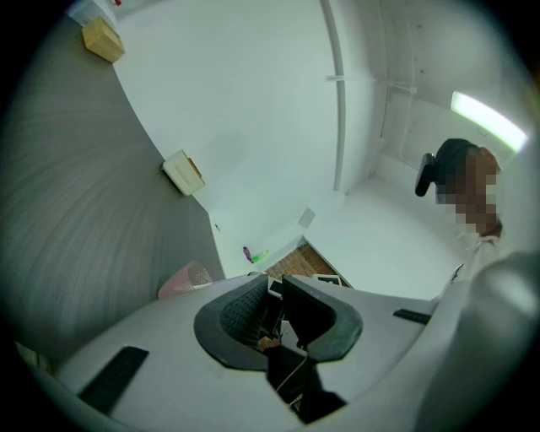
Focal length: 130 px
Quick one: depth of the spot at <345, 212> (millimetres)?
1391 mm or so.

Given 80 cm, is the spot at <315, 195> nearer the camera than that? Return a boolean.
False

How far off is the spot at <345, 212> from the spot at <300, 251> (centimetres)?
My estimate is 70.3 cm.

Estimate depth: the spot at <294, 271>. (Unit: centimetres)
That's 122.4 cm.

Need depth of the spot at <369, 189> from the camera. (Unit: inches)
59.4 in or so.

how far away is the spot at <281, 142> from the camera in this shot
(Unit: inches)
28.8 in or so.

